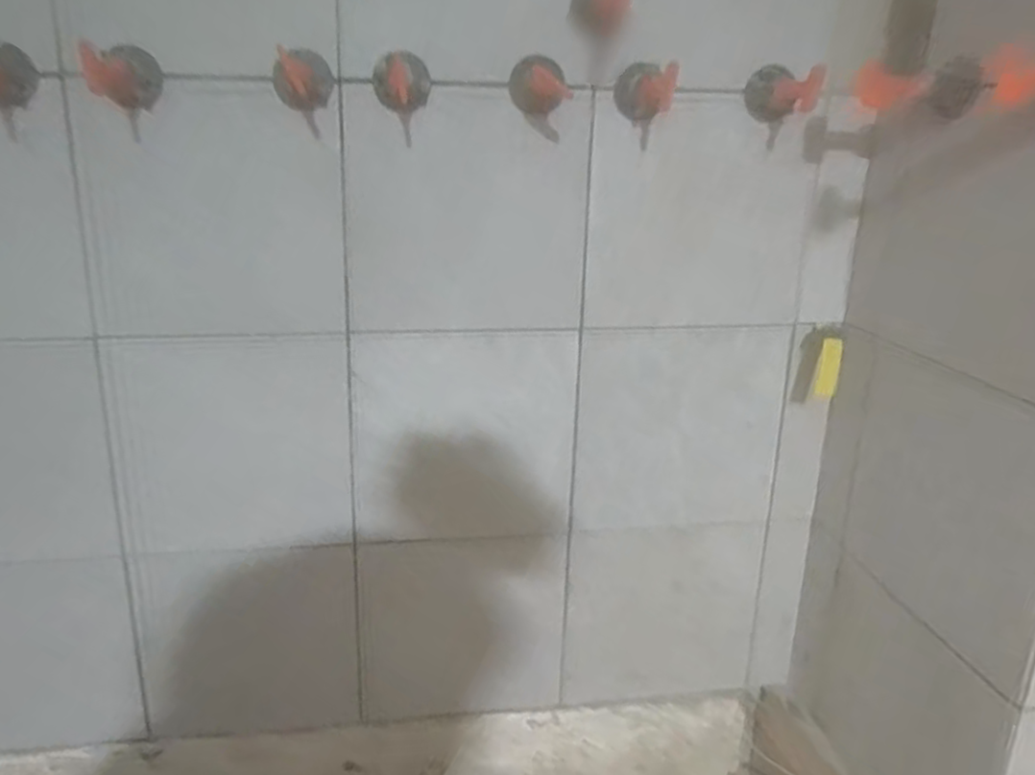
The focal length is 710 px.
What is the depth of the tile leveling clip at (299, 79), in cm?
38.0
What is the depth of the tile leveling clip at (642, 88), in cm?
40.6
